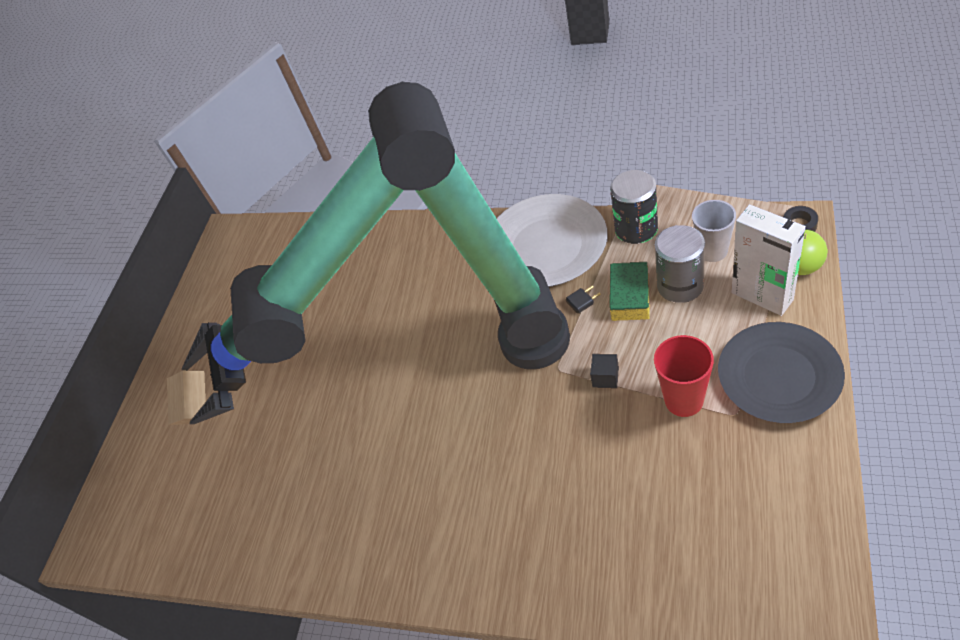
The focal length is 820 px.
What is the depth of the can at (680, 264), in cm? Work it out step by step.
Real span ≈ 12.3 cm
Opposite edges: (680, 225), (680, 302)
Span in the image = 302 - 225 = 77 px
Depth = focal length · real span / span in the image = 820 · 12.3 / 77 = 131.0 cm
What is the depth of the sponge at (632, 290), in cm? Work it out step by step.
Real span ≈ 5.9 cm
Opposite edges: (610, 291), (648, 290)
Span in the image = √((648 - 610)² + (291 - 290)²) = 38 px
Depth = focal length · real span / span in the image = 820 · 5.9 / 38 = 127.3 cm
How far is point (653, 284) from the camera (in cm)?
134.0
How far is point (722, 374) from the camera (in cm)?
119.9
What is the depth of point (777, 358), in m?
1.209
